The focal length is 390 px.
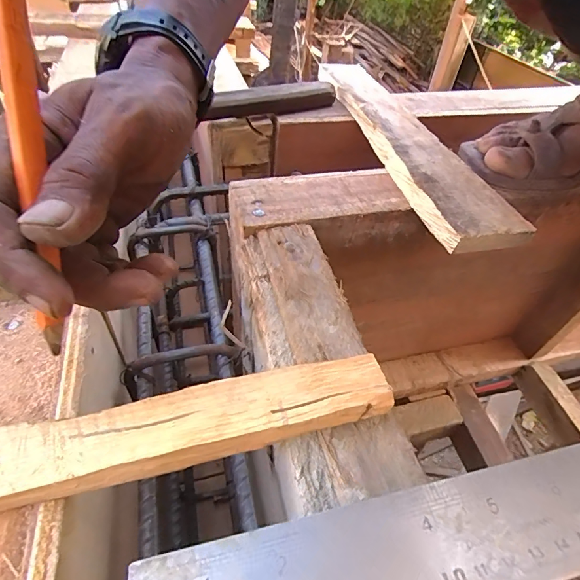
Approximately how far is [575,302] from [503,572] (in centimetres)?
59.0

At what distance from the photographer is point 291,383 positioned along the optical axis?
0.623 feet

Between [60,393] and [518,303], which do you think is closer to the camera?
[60,393]

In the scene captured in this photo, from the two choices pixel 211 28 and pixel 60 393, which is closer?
pixel 60 393

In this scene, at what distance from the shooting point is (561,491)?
0.141 meters

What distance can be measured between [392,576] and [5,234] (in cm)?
17.0

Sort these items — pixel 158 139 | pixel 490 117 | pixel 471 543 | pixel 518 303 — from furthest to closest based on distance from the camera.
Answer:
1. pixel 518 303
2. pixel 490 117
3. pixel 158 139
4. pixel 471 543

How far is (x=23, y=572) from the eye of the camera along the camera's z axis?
14.7cm

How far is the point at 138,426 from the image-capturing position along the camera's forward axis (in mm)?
173

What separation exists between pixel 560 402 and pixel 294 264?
58.1 centimetres

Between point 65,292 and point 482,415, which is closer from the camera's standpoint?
point 65,292

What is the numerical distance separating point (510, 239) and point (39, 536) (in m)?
0.325

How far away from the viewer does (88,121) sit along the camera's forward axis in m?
0.152

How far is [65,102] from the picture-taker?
15.9 cm

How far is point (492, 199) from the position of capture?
31.4 cm

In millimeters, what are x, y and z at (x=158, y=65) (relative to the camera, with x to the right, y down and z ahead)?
(-66, -112, 195)

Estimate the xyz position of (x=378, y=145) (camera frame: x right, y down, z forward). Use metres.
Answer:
(0.086, -0.141, 0.381)

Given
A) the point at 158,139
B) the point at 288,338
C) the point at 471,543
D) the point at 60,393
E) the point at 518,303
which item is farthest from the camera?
the point at 518,303

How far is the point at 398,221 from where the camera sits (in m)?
0.334

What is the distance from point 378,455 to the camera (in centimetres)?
18.5

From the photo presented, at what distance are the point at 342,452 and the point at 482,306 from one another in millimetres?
507

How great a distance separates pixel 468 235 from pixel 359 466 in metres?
0.185

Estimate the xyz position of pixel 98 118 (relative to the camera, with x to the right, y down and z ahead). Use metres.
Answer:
(-0.074, -0.067, 0.152)
